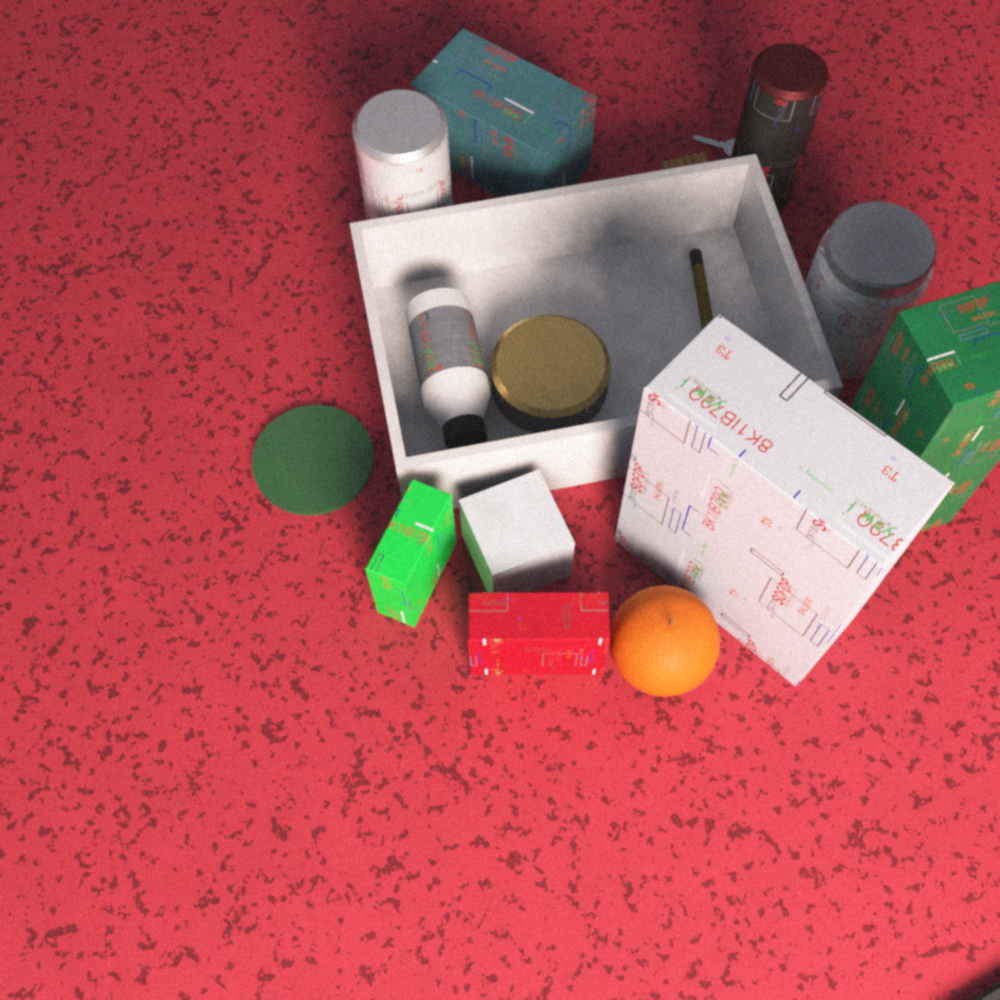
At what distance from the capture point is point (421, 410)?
0.89 meters

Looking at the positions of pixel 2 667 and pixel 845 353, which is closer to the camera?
pixel 2 667

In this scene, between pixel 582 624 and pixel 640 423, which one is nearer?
pixel 640 423

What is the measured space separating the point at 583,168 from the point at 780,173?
0.16 meters

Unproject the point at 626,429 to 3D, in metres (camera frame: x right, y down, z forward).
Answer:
(0.083, -0.046, 0.808)

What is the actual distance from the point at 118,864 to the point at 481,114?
57.8cm

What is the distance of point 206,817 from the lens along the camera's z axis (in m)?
0.77

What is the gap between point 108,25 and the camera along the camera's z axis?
106.0cm

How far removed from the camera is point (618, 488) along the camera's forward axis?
869 mm

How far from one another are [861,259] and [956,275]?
17.5 centimetres

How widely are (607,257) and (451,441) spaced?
8.32 inches

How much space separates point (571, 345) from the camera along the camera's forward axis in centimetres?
87.5

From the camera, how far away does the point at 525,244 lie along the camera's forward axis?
3.046 ft

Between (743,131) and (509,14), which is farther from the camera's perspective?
(509,14)

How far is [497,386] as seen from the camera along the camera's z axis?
0.86 meters

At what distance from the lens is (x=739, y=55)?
40.92 inches

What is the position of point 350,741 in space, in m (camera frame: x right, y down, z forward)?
(-0.096, 0.156, 0.794)
